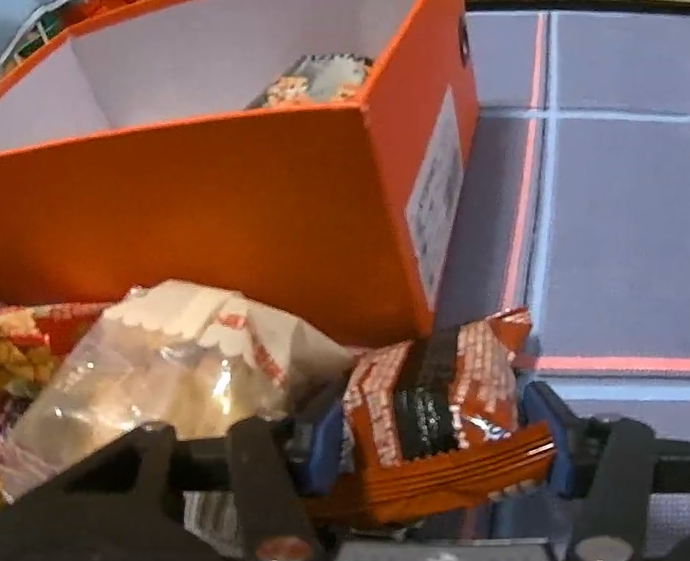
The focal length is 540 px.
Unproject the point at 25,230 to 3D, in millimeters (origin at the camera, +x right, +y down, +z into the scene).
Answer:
(-149, -21, 219)

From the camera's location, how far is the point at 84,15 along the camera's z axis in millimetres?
1550

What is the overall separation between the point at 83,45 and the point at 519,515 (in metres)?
0.396

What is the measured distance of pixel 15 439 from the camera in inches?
5.48

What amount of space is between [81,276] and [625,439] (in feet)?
0.756

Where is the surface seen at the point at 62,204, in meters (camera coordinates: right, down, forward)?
(-0.113, -0.028, 0.194)

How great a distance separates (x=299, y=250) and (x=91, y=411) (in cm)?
8.3

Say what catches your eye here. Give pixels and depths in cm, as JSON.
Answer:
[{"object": "orange-brown snack packet", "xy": [441, 410], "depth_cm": 11.6}, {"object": "box", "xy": [320, 82], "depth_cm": 21.4}, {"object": "purple checked tablecloth", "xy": [685, 228], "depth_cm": 20.3}]

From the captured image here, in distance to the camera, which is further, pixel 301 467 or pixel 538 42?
pixel 538 42

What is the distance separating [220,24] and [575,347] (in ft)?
0.890

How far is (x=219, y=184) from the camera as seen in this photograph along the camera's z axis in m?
0.161

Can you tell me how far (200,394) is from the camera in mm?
145

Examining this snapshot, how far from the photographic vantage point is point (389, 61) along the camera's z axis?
5.64 inches

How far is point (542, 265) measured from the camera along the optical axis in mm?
213

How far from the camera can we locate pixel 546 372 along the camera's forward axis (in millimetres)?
180

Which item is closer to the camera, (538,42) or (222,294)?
(222,294)

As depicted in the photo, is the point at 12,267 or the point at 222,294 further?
the point at 12,267

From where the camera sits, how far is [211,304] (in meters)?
0.167
